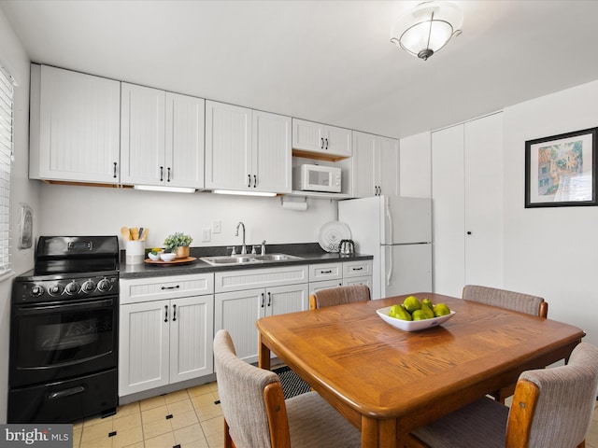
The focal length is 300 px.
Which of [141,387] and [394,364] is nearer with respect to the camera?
[394,364]

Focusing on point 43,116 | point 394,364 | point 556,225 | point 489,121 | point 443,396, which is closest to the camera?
point 443,396

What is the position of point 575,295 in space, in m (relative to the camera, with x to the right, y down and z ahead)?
(2.17, 0.56, 2.38)

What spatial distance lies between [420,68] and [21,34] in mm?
2468

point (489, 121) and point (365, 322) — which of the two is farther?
point (489, 121)

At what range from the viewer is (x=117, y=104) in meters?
2.29

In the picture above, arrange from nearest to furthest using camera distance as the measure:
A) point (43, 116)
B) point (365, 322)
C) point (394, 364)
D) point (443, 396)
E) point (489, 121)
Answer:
point (443, 396) → point (394, 364) → point (365, 322) → point (43, 116) → point (489, 121)

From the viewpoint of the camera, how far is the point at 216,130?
267 cm

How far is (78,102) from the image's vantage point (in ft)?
7.12

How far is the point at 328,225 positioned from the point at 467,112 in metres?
1.81

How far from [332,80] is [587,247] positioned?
2.33m

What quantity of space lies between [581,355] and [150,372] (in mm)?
2355

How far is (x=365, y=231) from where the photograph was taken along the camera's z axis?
3.29 metres

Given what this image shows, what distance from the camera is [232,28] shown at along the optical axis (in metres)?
1.70

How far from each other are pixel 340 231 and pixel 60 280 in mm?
2593

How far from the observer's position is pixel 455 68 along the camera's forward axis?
211cm

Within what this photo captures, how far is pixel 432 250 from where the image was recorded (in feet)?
11.5

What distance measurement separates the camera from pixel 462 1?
4.83 ft

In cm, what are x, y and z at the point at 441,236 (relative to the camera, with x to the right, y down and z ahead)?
(161, 14, 343)

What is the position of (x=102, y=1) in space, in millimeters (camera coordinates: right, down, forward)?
(-971, -1100, 1498)

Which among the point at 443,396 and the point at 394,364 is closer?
the point at 443,396

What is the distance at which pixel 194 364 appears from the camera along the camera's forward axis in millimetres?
2303

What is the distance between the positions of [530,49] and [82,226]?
3.41 meters
